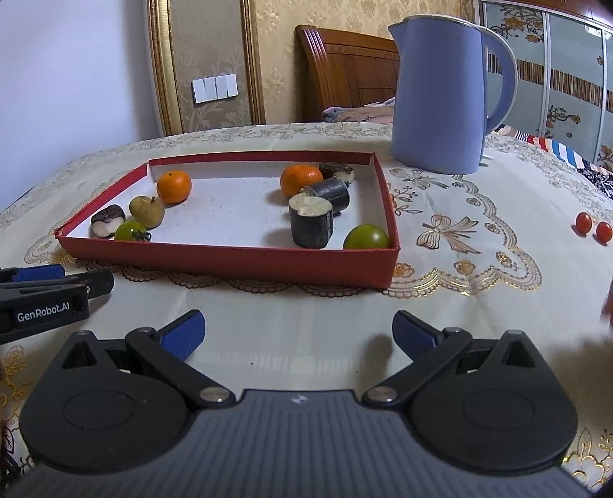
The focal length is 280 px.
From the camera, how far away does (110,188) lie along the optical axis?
0.30 metres

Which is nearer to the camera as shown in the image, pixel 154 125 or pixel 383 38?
pixel 154 125

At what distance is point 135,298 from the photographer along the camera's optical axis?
0.19m

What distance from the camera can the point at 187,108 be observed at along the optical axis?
0.88 meters

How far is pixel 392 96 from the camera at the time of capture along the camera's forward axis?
1380 millimetres

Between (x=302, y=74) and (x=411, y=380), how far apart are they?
1.34 meters

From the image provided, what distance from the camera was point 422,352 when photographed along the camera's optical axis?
98 mm

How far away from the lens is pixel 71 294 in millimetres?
123

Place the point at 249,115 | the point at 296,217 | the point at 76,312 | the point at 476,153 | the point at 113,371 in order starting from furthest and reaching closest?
1. the point at 249,115
2. the point at 476,153
3. the point at 296,217
4. the point at 76,312
5. the point at 113,371

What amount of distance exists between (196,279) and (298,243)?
85 mm

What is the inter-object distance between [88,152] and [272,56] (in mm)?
816

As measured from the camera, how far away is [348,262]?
17.3cm

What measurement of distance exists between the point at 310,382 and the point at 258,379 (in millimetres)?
27

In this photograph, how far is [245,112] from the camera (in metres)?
1.02

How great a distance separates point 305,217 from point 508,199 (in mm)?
273

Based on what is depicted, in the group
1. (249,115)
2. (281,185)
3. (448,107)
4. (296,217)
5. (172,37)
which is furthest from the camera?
(249,115)

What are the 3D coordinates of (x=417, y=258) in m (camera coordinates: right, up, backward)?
(0.094, -0.012, -0.211)

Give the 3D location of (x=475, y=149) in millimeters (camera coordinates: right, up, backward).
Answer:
(258, 135, -343)

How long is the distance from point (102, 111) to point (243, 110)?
543 mm

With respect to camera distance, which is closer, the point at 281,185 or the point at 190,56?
the point at 281,185

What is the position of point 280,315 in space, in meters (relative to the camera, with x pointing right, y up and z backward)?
(-0.011, -0.046, -0.175)

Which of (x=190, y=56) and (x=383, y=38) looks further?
(x=383, y=38)

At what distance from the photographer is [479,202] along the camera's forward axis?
0.28 m
